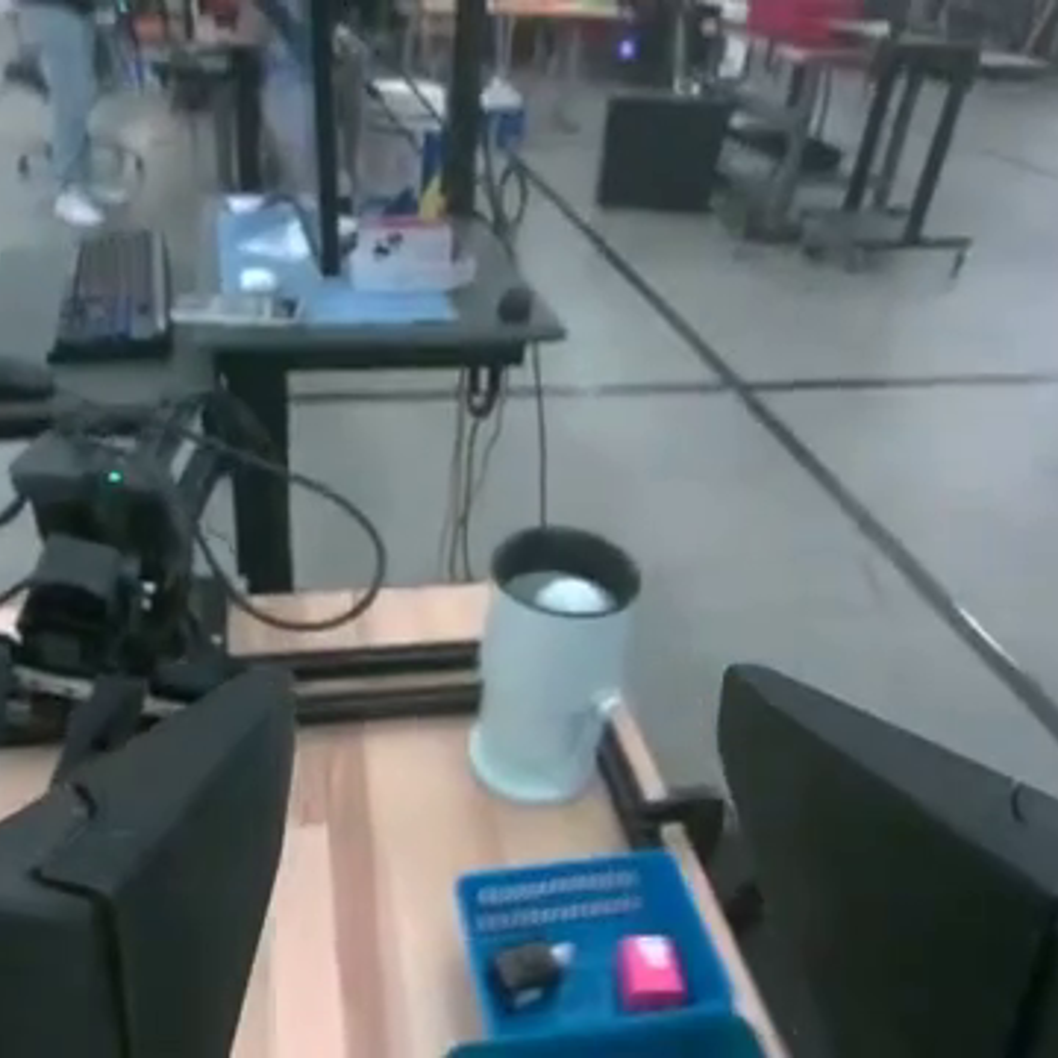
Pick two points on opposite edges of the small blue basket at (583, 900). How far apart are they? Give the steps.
True size ≈ 15.5 cm
Edge pixels: (468, 955), (715, 955)
Size in the image = 715 - 468 = 247 px
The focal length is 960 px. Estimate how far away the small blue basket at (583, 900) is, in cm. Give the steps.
Depth = focal length * true size / size in the image = 960 * 15.5 / 247 = 60.2 cm
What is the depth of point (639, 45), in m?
5.032
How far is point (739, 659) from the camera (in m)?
2.207
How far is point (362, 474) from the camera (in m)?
2.767
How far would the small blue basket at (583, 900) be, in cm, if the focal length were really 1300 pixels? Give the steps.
Depth = focal length * true size / size in the image = 1300 * 15.5 / 247 = 81.6 cm
